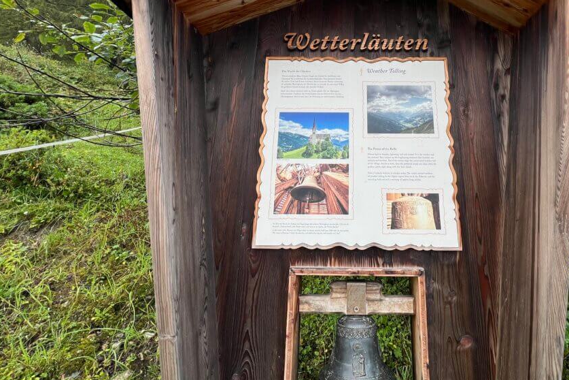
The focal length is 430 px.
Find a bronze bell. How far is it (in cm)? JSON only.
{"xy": [357, 362], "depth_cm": 132.3}
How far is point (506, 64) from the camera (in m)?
1.378
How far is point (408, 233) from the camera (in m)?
1.291
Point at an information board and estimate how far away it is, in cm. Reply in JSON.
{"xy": [357, 154], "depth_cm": 133.9}
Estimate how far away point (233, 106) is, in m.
1.372
